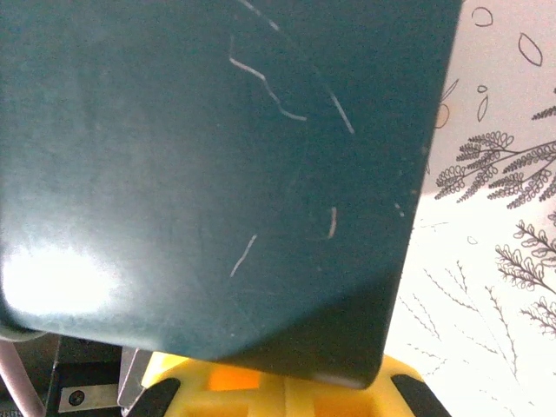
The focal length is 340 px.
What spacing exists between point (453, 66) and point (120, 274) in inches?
5.08

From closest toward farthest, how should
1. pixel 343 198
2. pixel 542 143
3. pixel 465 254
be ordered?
pixel 343 198 < pixel 542 143 < pixel 465 254

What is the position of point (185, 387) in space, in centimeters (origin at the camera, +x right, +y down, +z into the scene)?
(-1.7, 3.2, 6.0)

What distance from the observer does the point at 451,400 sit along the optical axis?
0.115 meters

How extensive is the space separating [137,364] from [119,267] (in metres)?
0.072

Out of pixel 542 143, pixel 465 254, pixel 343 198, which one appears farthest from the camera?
pixel 465 254

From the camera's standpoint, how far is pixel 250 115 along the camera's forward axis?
2.15 inches

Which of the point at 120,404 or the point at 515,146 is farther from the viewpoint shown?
the point at 120,404

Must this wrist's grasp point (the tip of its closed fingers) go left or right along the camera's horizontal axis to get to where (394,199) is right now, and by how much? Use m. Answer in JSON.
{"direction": "right", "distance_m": 0.017}

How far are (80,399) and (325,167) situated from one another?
0.157 m

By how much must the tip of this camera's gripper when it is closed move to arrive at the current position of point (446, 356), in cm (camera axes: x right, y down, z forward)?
(5.7, 1.6, 2.5)

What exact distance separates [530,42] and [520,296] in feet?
0.241

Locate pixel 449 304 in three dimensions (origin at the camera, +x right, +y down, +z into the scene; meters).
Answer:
(0.059, 0.034, 0.118)

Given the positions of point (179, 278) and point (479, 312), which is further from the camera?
point (479, 312)

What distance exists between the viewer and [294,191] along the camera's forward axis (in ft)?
0.184

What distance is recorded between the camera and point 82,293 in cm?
6.5

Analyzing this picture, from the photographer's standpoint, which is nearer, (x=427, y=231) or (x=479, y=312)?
(x=479, y=312)

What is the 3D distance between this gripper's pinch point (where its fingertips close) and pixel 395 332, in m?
0.072

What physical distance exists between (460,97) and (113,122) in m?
0.115

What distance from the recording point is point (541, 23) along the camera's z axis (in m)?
0.095

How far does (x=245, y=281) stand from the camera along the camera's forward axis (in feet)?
0.197

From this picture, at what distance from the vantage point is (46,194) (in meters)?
0.061

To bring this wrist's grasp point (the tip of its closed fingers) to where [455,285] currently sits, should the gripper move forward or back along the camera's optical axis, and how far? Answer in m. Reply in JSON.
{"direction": "forward", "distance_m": 0.023}

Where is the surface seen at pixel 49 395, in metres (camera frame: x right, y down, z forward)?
(-0.097, 0.079, 0.141)

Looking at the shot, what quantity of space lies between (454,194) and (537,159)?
2.9 cm

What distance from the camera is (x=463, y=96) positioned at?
11.9 centimetres

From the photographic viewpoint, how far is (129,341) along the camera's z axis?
0.215 feet
